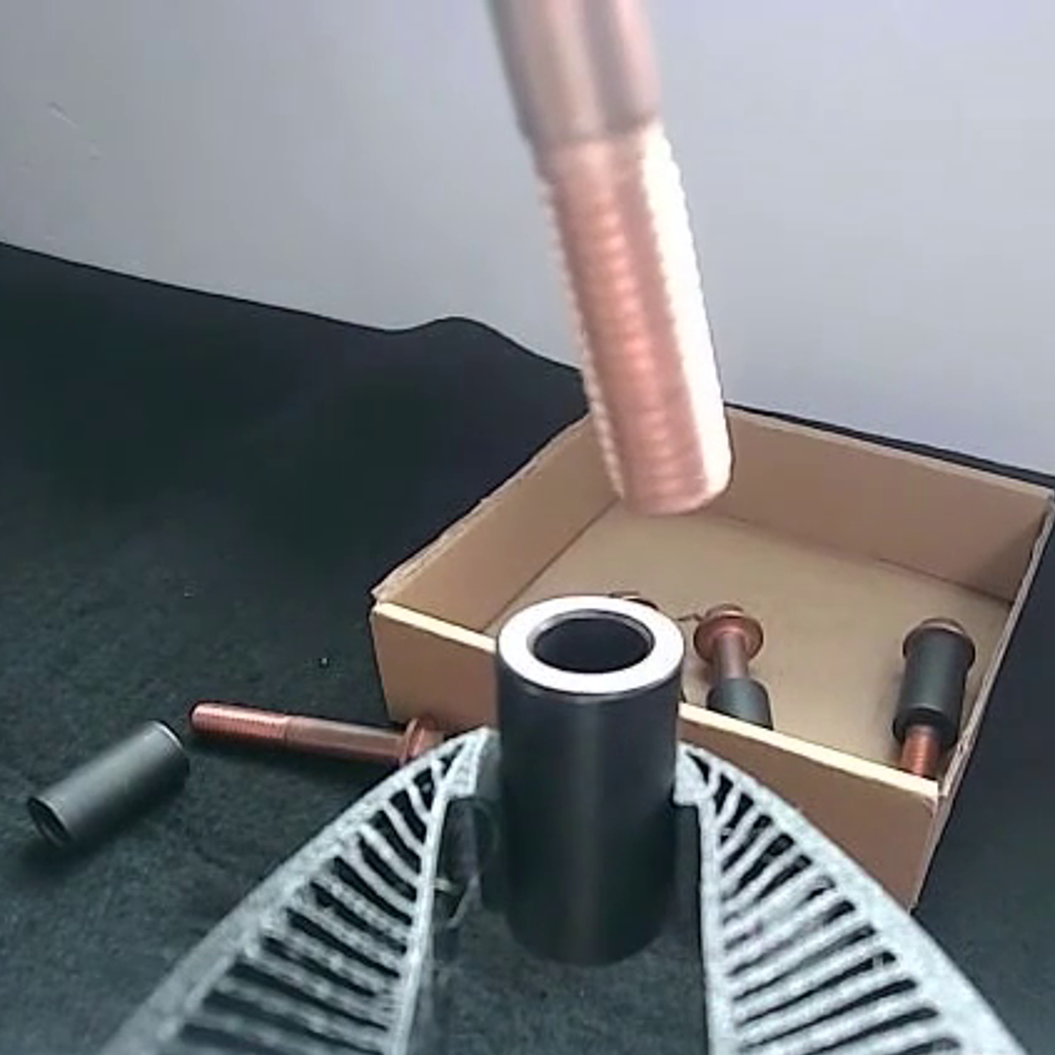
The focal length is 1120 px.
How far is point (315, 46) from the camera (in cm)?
48.8
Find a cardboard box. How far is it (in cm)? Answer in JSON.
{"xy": [998, 537], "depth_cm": 36.7}
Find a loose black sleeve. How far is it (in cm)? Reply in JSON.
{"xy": [105, 784], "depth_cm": 28.0}
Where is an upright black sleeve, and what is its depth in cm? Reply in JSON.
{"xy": [587, 814], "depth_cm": 10.6}
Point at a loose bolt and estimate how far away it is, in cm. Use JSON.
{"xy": [300, 732], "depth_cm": 30.6}
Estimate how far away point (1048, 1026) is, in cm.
25.3
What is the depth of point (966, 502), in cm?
36.7
